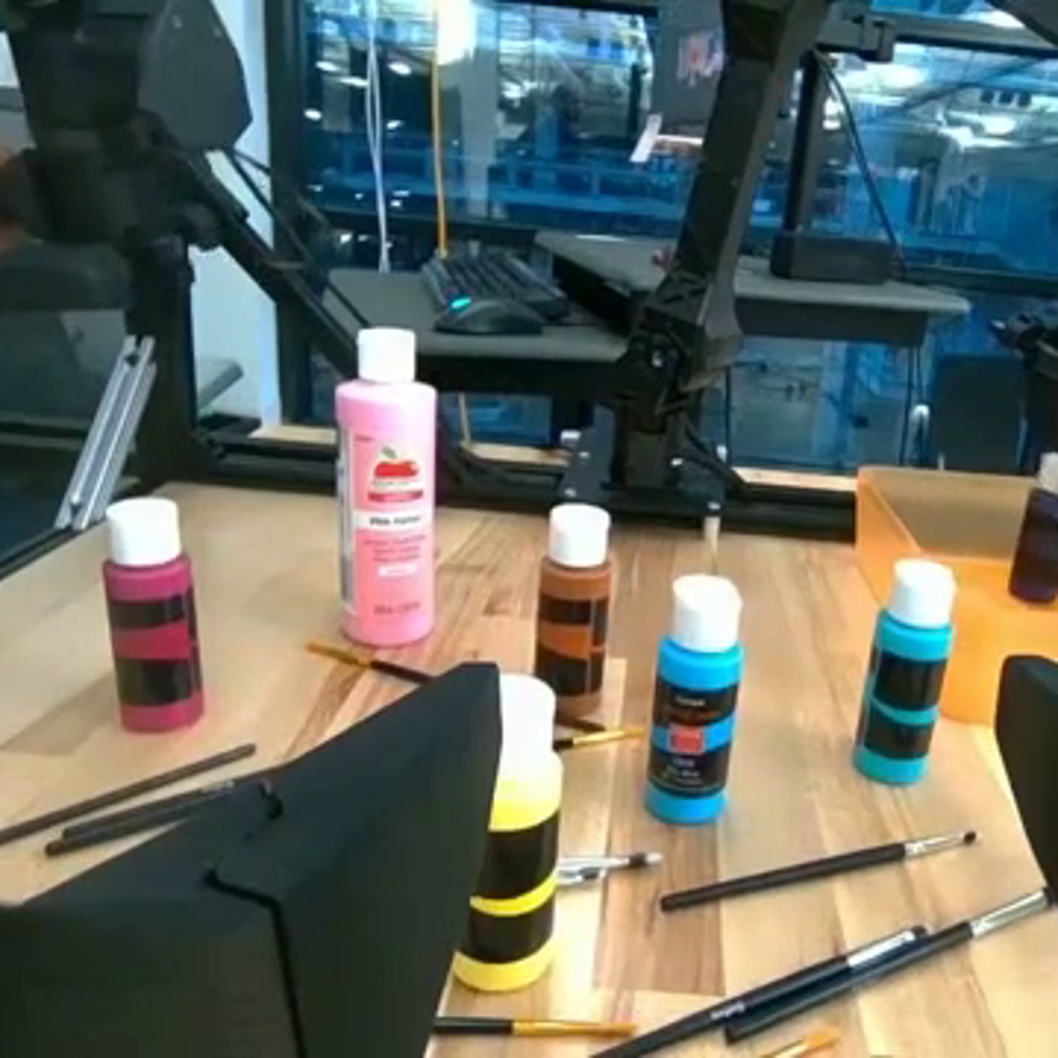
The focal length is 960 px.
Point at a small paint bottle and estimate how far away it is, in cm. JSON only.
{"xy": [700, 650], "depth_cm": 36.3}
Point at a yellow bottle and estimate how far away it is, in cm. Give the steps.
Location: (504, 953)
Opposite edges: (498, 989), (549, 685)
Size in the image = sqrt((549 - 498)^2 + (989 - 685)^2) = 308 px
Real size: about 9.8 cm
Distance from the camera = focal length * real size / size in the image = 960 * 9.8 / 308 = 30.5 cm
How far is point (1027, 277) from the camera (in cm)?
342.8
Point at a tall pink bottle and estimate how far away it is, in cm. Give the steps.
Location: (386, 401)
Opposite edges: (386, 330), (386, 645)
Size in the image = 645 - 330 = 315 px
Real size: about 16.4 cm
Distance from the camera = focal length * real size / size in the image = 960 * 16.4 / 315 = 50.0 cm
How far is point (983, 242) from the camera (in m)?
3.409
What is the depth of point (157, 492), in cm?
70.3
